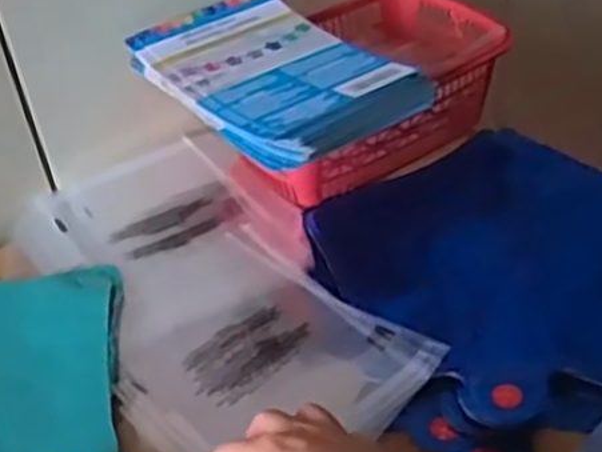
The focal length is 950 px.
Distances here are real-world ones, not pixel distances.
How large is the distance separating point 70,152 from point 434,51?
0.298 metres

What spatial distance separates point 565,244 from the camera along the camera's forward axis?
0.604 meters

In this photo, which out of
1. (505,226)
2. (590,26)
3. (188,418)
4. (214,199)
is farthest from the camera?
(590,26)

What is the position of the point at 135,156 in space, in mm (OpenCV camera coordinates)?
(-130, -55, 748)

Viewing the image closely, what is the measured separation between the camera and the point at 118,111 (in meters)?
0.750

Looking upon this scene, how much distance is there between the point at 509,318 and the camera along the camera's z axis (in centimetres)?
55.5

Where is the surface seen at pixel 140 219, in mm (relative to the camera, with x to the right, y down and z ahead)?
(-116, -5, 686)

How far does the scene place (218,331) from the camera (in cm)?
58.9

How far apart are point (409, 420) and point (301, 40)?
29.3cm

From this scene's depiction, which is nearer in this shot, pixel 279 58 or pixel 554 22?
pixel 279 58

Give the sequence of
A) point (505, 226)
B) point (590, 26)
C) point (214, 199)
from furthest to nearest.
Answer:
point (590, 26)
point (214, 199)
point (505, 226)

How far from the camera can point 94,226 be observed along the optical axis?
0.680 m

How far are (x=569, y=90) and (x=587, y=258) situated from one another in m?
0.954

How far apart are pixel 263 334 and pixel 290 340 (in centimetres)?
1.7

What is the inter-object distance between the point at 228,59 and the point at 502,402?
1.000ft

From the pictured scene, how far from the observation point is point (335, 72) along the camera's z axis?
64.4 centimetres

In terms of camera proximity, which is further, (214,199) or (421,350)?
(214,199)

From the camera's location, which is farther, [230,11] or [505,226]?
[230,11]

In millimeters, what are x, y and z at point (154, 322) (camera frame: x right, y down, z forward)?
(-94, 61, 605)

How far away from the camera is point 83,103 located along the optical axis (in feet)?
2.404

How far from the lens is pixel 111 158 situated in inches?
29.48

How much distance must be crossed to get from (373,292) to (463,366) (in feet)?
0.284

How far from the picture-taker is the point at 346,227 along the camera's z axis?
66.2 centimetres
